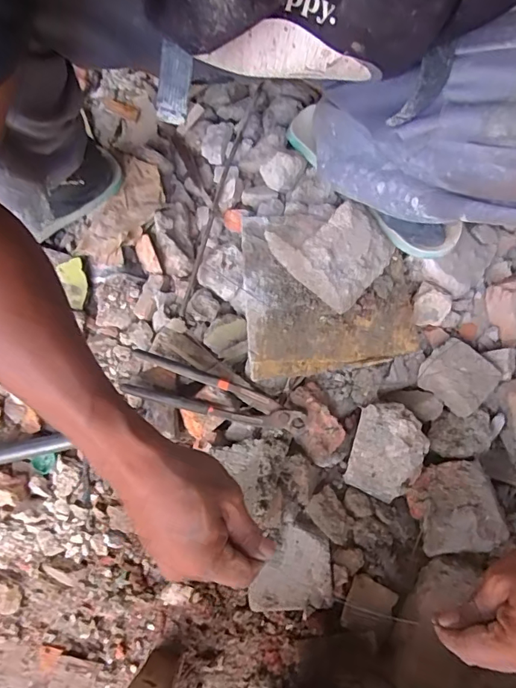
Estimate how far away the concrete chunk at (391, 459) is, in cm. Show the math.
Edges: (402, 404), (376, 499)
Real size ~ 11.6 cm
Size in the image = sqrt((402 - 376)**2 + (499 - 404)**2) = 98 px
Focal length ~ 460 px
Distance from the camera = focal length * real size / size in the image = 460 * 11.6 / 98 = 54.4 cm
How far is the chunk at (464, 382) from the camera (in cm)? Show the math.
Edges: (430, 355), (487, 399)
Real size ~ 9.1 cm
Size in the image = sqrt((487 - 430)**2 + (399 - 355)**2) = 72 px
Distance from the camera = focal length * real size / size in the image = 460 * 9.1 / 72 = 58.1 cm
